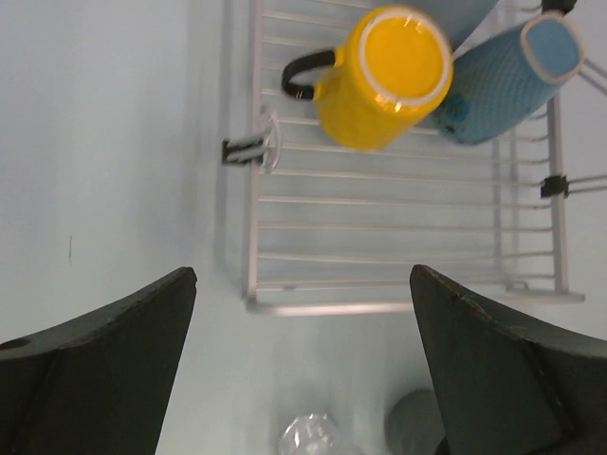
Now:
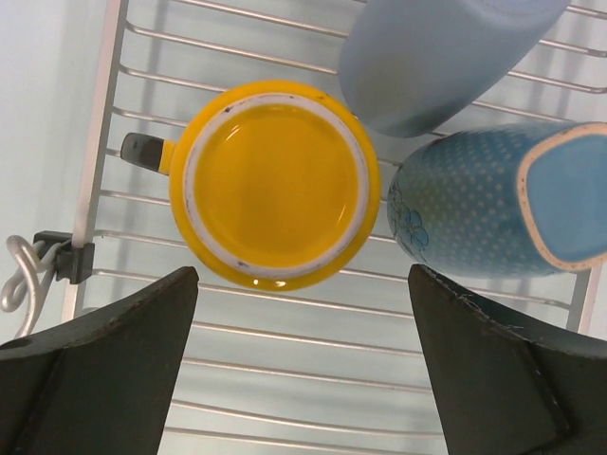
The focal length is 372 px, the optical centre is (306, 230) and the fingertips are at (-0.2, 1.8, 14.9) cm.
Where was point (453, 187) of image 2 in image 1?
[488, 66]
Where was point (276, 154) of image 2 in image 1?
[396, 48]
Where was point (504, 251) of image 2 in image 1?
[521, 88]
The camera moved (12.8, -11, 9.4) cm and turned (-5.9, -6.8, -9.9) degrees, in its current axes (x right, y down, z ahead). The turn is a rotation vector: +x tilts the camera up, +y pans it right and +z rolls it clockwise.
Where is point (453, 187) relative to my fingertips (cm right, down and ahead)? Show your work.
In image 1: (488, 66)
Lens distortion: small
With the camera's turn undone = (488, 66) rotated by (5.9, 6.8, 9.9) degrees = (591, 46)
Shift in y = 46 - 187 = -141 px
Pixels from centre = 46 - 230 = -184 px
Depth = (focal length * move down - pixels from centre * move ahead) / shift = (372 * (-11) - (-184) * 9.4) / (-141) = (-4092 - (-1729.6)) / (-141) = -2362.4 / (-141) = 16.8 cm
Right of the camera = (x - centre x) * depth / focal length = (453 - 306) * 16.8 / 372 = 6.6 cm
Down from the camera = (y - centre y) * depth / focal length = (187 - 230) * 16.8 / 372 = -1.9 cm
From the fingertips = (right, down, depth) - fingertips = (6.6, -1.9, 16.8) - (-0.2, 1.8, 14.9) = (6.8, -3.7, 1.9) cm
Between the fingers? no
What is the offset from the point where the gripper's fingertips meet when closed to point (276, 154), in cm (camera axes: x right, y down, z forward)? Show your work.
In image 1: (396, 48)
Lens distortion: small
With the camera's turn undone = (396, 48) rotated by (5.9, 6.8, 9.9) degrees = (488, 13)
Shift in x = 488 - 276 = 212 px
Pixels from centre = 488 - 306 = 182 px
Depth = (focal length * move right - pixels from centre * move ahead) / shift = (372 * 12.8 - 182 * 9.4) / 212 = (4761.6 - 1710.8) / 212 = 3050.8 / 212 = 14.4 cm
Right of the camera = (x - centre x) * depth / focal length = (276 - 306) * 14.4 / 372 = -1.2 cm
Down from the camera = (y - centre y) * depth / focal length = (154 - 230) * 14.4 / 372 = -2.9 cm
From the fingertips = (right, down, depth) - fingertips = (-1.2, -2.9, 14.4) - (-0.2, 1.8, 14.9) = (-1.0, -4.7, -0.5) cm
Between the fingers? no
